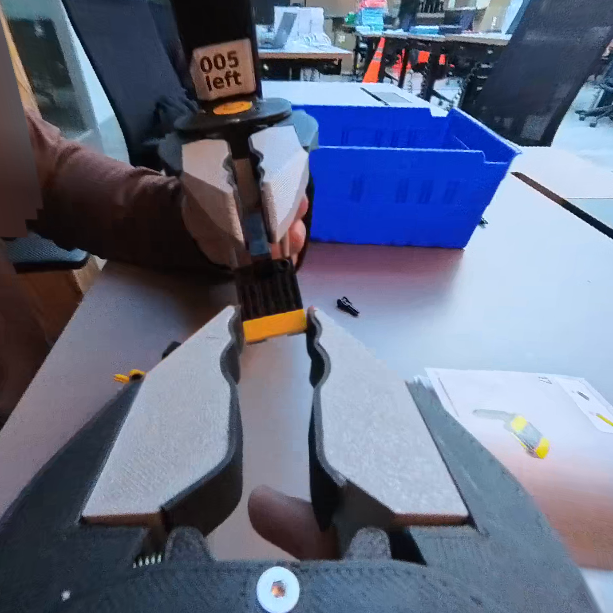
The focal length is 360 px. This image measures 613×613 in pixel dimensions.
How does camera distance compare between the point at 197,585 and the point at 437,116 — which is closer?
the point at 197,585

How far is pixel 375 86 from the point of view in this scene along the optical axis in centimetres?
169.2

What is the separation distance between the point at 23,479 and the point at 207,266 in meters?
0.229

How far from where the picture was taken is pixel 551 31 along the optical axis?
4.299 ft

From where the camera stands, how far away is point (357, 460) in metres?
0.071

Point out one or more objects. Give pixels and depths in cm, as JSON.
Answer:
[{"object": "black ribbed block", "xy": [268, 287], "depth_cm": 14.2}, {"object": "blue bin", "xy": [403, 186], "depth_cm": 38.0}]

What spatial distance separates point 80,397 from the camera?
0.227 m

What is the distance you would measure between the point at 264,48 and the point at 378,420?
3267 millimetres

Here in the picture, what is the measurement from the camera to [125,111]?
1107 mm

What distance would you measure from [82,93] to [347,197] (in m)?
4.932

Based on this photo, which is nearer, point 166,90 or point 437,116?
point 437,116

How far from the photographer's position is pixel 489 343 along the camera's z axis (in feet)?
0.987

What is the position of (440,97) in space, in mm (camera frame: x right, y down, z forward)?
(1489, -2327, 4554)

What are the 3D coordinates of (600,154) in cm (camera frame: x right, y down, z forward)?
(262.6, -131.7, 366.3)

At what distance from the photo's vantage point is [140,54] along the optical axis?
123.8 cm

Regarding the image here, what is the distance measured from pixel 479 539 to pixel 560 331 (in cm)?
31.6

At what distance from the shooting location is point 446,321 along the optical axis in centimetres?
32.1

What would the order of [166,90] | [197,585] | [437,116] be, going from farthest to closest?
[166,90] → [437,116] → [197,585]
